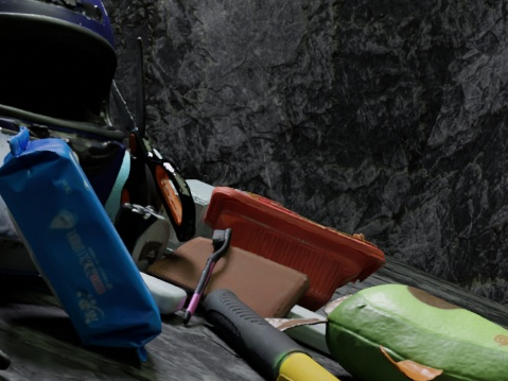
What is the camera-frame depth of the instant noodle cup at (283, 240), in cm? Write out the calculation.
Edges: (210, 198), (381, 267)
Real span parallel to the image plane: about 19.3 cm
Apparent span = sqrt((381 - 210)^2 + (267 - 198)^2) = 184 px
Focal length: about 970 px
Depth = focal length * real span / apparent span = 970 * 19.3 / 184 = 101.7 cm
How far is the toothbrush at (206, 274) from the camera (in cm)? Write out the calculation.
Edges: (224, 229), (187, 324)
Real span parallel to the image plane: about 8.7 cm
Apparent span = sqrt((224 - 187)^2 + (324 - 229)^2) = 102 px
Depth = focal length * real span / apparent span = 970 * 8.7 / 102 = 82.7 cm
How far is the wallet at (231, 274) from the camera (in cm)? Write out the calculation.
Edges: (166, 255), (300, 300)
Real span parallel to the image plane: about 12.5 cm
Apparent span = sqrt((300 - 166)^2 + (300 - 255)^2) = 141 px
Depth = focal length * real span / apparent span = 970 * 12.5 / 141 = 86.0 cm
